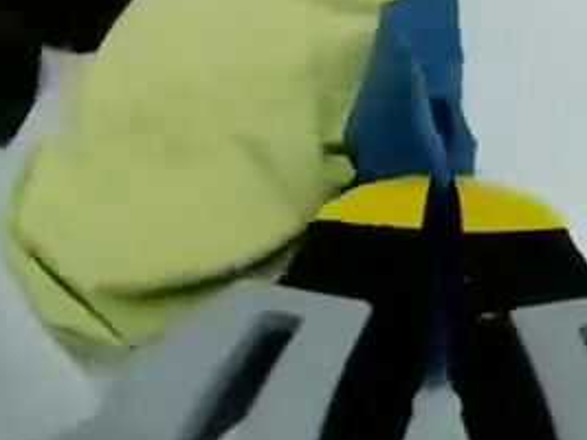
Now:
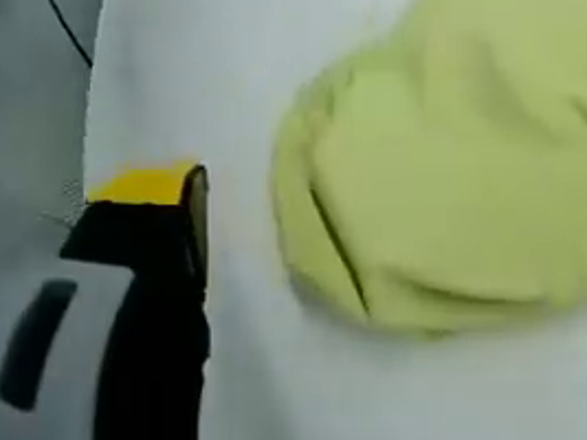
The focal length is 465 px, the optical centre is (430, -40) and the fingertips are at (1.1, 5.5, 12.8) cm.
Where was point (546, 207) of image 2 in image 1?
[208, 195]
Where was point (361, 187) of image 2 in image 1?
[68, 237]
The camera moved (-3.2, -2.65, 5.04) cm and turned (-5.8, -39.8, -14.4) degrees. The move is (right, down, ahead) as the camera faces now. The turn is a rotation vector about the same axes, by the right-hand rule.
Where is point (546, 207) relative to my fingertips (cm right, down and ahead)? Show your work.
Same point in image 1: (208, 195)
Lens distortion: too large to triangulate
Estimated depth ≈ 18.1 cm
Right of the camera ≈ 5.1 cm
Down from the camera ≈ 11.0 cm
Offset = (right, down, depth) - fingertips = (5.1, 11.0, 18.1) - (1.1, 5.5, 12.8) = (4.0, 5.5, 5.3) cm
If I closed now, would that point be between the fingertips? no
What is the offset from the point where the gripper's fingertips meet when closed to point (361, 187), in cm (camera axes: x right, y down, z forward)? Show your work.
Same point in image 1: (68, 237)
Lens distortion: too large to triangulate
Estimated depth ≈ 20.5 cm
Right of the camera ≈ -3.4 cm
Down from the camera ≈ 11.0 cm
Offset = (right, down, depth) - fingertips = (-3.4, 11.0, 20.5) - (1.1, 5.5, 12.8) = (-4.5, 5.5, 7.7) cm
If I closed now, would that point be between the fingertips? no
